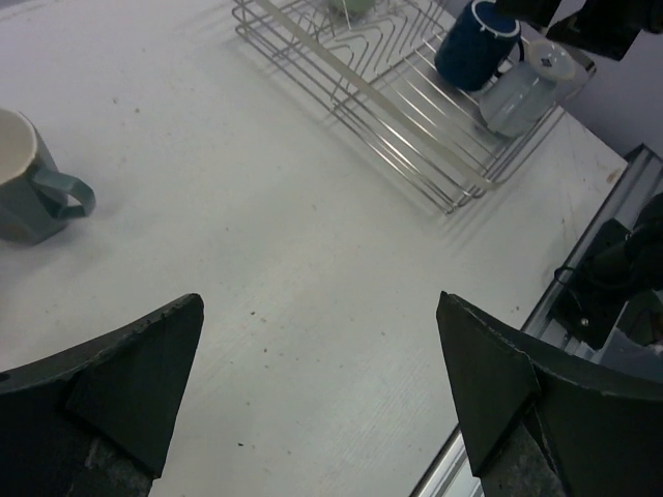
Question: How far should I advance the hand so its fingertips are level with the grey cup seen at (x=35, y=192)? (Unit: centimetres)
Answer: 16.3 cm

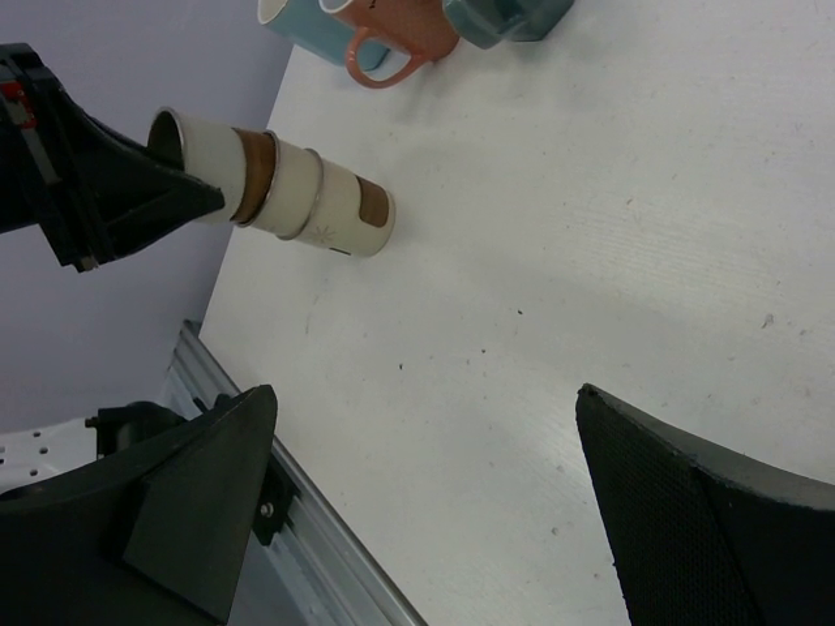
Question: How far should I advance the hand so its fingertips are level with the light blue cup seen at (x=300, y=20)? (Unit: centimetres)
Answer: 40.3 cm

